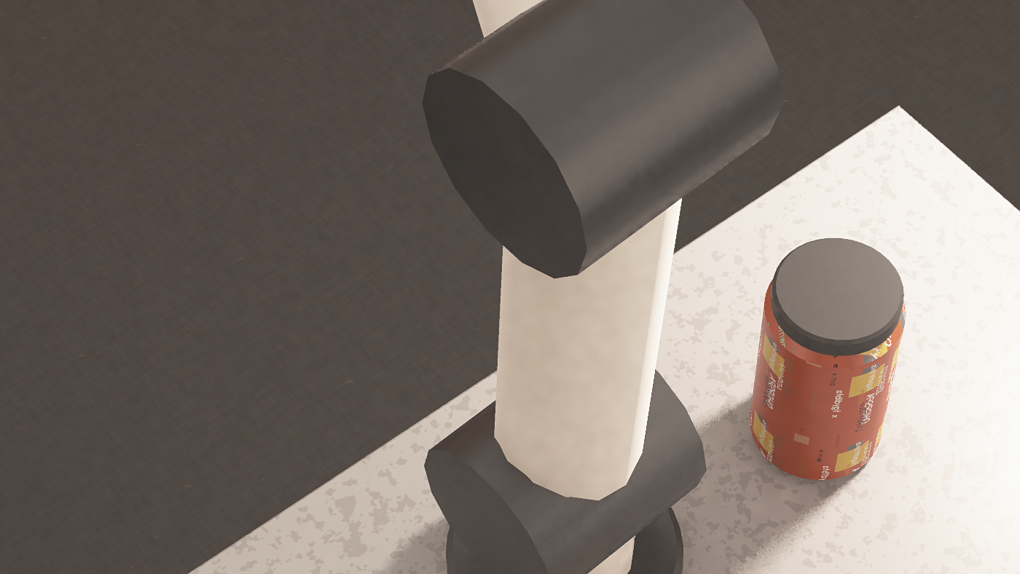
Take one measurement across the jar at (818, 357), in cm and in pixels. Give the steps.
Real size ≈ 7.7 cm
Edge pixels: (759, 349), (894, 368)
Size in pixels = √((894 − 759)² + (368 − 349)²) = 136 px
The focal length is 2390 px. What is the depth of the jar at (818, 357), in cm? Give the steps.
Depth = focal length × real size / size in pixels = 2390 × 7.7 / 136 = 135.3 cm
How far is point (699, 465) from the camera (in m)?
1.297
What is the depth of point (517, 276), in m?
1.099
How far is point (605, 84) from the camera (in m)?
0.973
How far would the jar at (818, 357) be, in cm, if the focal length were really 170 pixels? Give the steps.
Depth = focal length × real size / size in pixels = 170 × 7.7 / 136 = 9.6 cm
